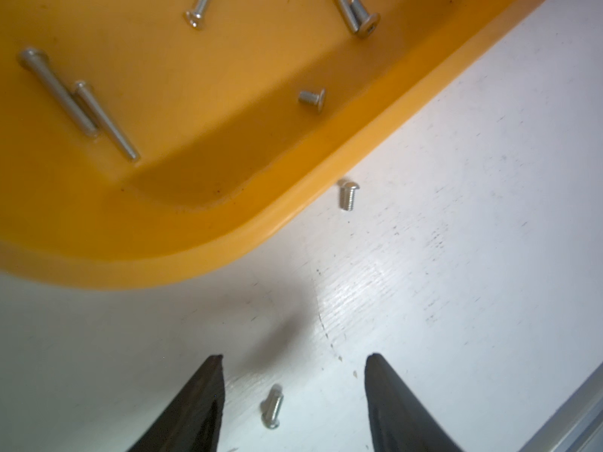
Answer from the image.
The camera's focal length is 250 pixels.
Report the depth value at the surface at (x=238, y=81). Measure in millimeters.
About 116 mm from the camera.
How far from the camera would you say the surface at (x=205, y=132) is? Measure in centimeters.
Close to 11.3 cm.
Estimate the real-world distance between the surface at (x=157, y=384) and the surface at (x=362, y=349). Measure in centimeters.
Estimated: 9.8 cm.
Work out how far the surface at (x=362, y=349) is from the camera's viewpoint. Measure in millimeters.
Close to 135 mm.
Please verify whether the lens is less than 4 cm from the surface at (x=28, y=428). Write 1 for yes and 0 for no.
0
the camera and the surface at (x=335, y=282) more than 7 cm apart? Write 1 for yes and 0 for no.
1
